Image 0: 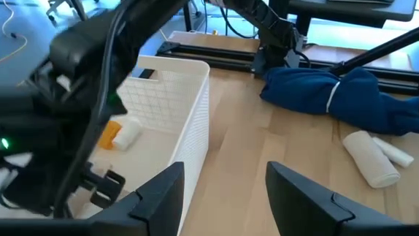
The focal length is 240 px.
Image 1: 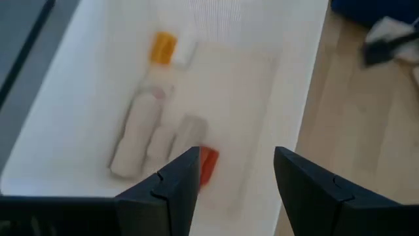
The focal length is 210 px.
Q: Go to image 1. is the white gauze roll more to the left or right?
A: left
